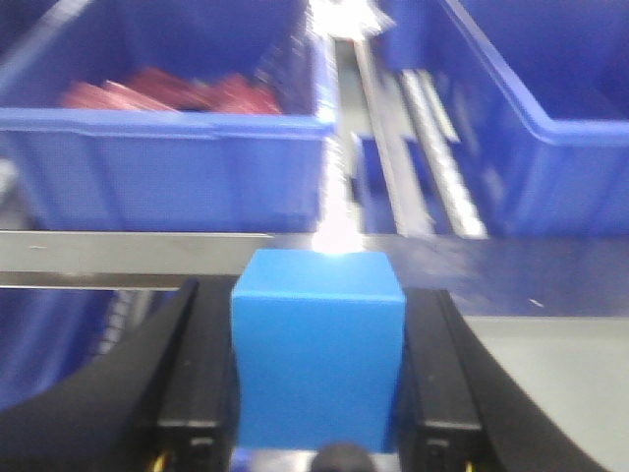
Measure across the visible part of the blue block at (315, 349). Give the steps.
Actual size ~ 3.4 cm
Endpoints: (235, 348), (401, 352)
Size in the image = sqrt((401 - 235)**2 + (352 - 348)**2) = 166 px
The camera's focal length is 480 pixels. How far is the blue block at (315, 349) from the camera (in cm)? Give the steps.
Depth = focal length * actual size / size in the image = 480 * 3.4 / 166 = 9.8 cm
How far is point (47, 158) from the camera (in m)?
0.48
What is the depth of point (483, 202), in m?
0.62
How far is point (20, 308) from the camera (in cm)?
103.5
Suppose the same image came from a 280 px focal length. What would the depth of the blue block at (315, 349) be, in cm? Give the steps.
Depth = focal length * actual size / size in the image = 280 * 3.4 / 166 = 5.7 cm
